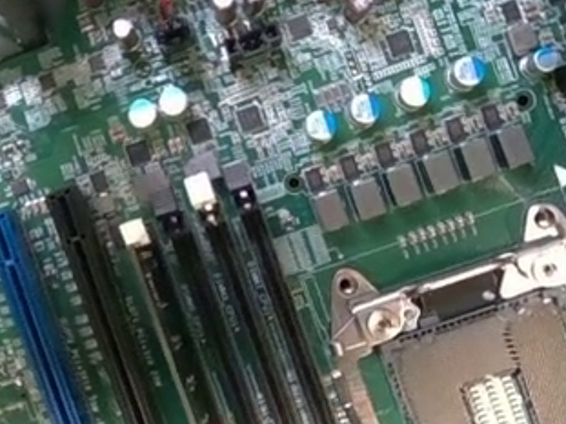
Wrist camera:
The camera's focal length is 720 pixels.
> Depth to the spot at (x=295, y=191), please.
approx. 20.9cm
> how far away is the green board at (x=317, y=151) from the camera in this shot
approx. 20.8cm
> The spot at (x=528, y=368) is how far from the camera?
approx. 21.0cm
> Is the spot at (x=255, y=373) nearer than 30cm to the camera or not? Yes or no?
yes
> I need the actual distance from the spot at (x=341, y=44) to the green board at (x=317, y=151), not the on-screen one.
approx. 3.1cm
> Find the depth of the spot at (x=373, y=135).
approx. 20.9cm
